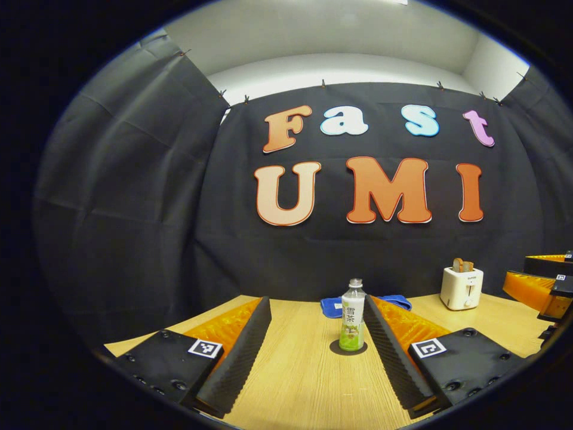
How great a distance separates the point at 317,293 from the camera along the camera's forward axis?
56.8cm

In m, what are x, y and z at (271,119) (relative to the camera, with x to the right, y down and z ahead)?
(-0.080, -0.465, 0.728)

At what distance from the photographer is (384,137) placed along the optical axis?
55.5 cm

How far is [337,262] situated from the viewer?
56.1 centimetres

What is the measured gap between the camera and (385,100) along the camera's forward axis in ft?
1.873

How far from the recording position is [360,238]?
0.547 metres

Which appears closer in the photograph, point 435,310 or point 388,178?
point 435,310

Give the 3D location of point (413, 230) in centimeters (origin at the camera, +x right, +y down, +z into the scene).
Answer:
(38.5, 5.3, 49.0)

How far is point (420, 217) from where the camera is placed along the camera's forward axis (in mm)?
480

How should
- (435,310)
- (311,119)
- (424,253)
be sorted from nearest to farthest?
(435,310)
(424,253)
(311,119)

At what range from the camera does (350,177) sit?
1.897ft

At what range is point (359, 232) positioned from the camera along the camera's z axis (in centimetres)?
55.0

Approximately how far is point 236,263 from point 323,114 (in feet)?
2.354

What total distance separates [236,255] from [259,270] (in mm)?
110

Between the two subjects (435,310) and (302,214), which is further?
(302,214)

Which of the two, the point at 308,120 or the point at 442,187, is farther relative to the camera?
the point at 308,120

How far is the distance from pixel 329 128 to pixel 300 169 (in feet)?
0.706

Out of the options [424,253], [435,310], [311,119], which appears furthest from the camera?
[311,119]

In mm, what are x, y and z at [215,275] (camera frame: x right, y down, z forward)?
(-290, 269, 695)

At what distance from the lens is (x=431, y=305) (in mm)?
373

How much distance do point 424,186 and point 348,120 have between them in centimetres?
38.5

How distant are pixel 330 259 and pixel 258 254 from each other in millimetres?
248

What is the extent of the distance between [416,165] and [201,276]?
0.948 meters
